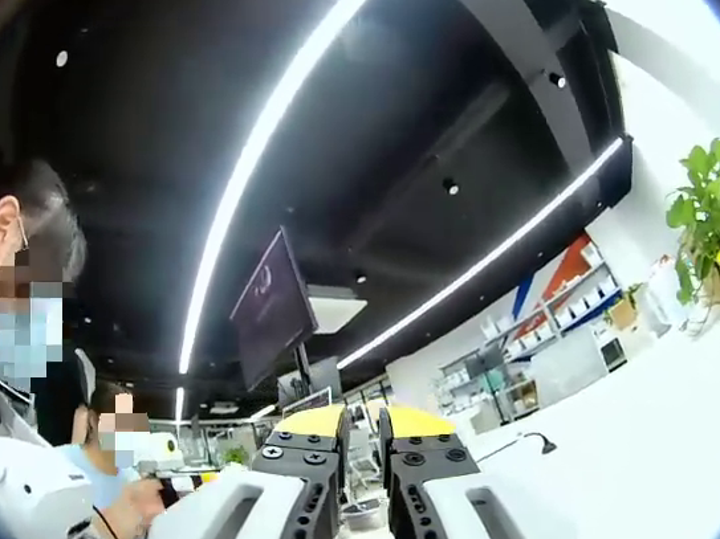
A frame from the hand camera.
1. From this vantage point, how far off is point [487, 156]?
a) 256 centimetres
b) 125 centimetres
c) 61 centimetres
a
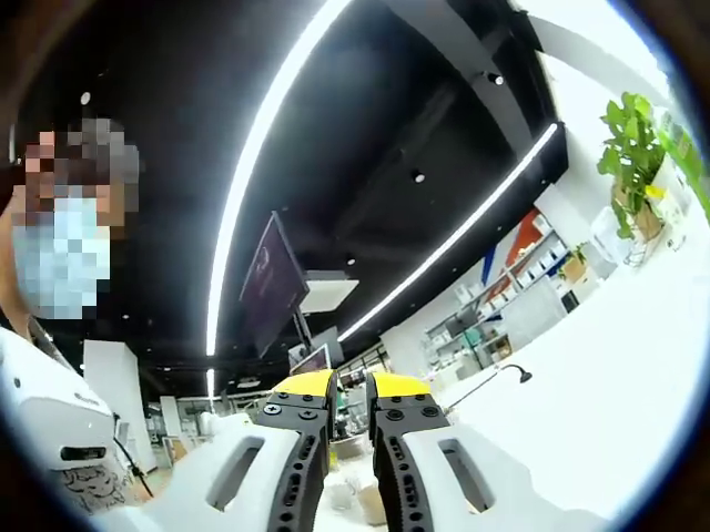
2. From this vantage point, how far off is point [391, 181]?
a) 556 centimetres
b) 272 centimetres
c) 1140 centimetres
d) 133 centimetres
b
